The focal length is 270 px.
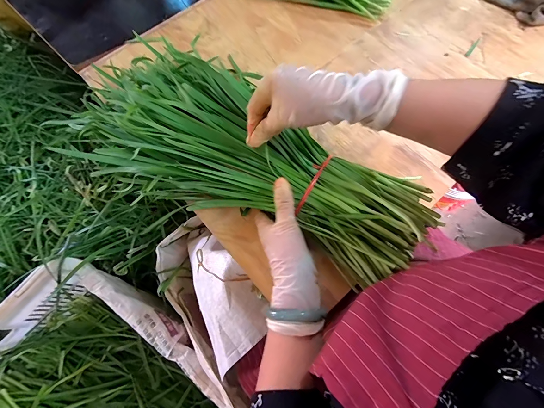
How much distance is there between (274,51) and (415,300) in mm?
494

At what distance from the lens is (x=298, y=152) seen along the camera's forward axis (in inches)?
13.51

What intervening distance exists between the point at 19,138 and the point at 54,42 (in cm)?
29.0

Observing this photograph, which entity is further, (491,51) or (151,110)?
(491,51)

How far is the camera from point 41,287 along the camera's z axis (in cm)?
54.6

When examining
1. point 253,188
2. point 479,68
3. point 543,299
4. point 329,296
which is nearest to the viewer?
point 543,299

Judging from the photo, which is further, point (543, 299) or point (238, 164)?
point (238, 164)

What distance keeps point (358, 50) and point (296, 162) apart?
1.093ft

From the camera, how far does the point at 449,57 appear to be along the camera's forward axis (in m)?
0.516

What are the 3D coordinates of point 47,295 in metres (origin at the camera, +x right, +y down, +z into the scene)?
(-0.470, 0.191, 0.562)

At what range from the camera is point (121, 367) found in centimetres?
57.2

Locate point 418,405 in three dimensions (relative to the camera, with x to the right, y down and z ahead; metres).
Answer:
(0.088, 0.122, 0.162)

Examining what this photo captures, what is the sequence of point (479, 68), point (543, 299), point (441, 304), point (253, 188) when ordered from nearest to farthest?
1. point (543, 299)
2. point (441, 304)
3. point (253, 188)
4. point (479, 68)

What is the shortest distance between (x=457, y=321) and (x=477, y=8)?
0.688 metres

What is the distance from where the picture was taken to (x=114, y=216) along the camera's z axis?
0.602 metres

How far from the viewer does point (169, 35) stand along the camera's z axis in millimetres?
540

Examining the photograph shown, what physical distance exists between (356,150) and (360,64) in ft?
0.639

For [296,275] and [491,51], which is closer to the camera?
[296,275]

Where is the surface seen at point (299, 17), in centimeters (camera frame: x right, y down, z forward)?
(5.7, -38.2, 55.1)

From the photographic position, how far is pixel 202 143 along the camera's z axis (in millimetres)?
350

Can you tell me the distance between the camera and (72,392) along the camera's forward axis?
53.9 centimetres

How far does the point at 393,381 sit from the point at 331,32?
0.583 meters

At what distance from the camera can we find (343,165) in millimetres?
344
